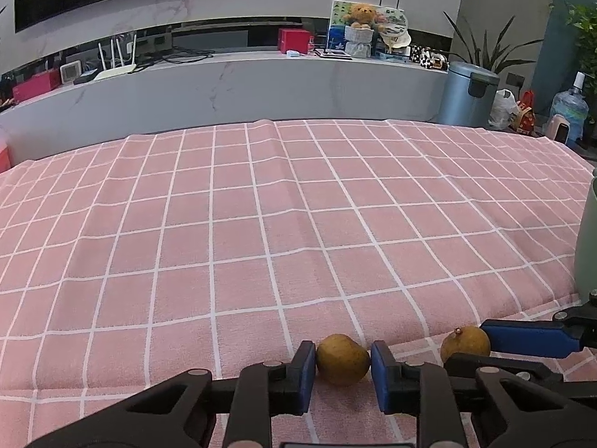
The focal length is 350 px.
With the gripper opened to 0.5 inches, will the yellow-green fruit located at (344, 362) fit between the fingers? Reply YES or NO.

NO

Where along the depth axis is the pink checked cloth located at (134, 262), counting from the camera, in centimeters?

about 20.8 centimeters

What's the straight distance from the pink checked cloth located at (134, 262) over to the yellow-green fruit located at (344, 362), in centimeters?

about 16.3 centimeters

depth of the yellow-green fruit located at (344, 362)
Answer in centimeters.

about 15.5 centimeters

